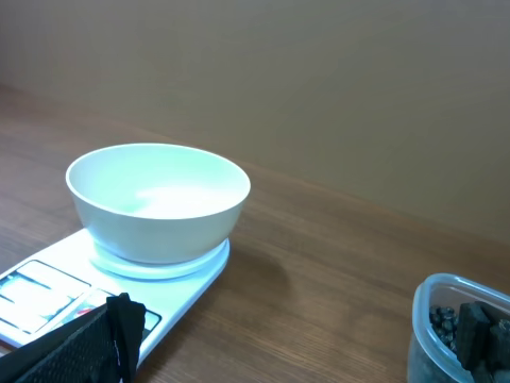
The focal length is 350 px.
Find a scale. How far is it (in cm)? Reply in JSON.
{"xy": [64, 280], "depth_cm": 29.7}
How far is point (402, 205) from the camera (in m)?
0.621
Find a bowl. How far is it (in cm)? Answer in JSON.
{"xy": [160, 193], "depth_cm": 40.3}
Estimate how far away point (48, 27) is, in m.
0.709
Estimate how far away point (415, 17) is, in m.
0.508
